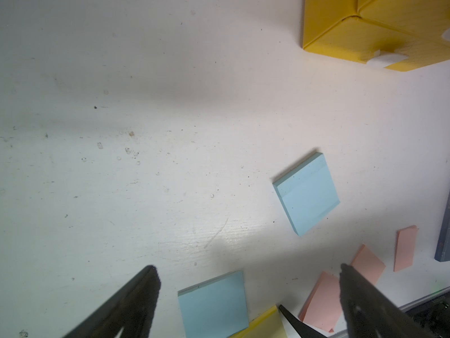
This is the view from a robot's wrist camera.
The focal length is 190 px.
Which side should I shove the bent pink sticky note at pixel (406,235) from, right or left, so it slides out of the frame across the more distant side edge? right
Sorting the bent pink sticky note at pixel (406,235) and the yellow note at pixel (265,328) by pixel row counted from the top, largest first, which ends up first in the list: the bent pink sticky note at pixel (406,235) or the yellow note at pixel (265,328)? the yellow note
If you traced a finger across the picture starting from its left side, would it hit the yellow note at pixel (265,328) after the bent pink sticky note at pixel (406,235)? no
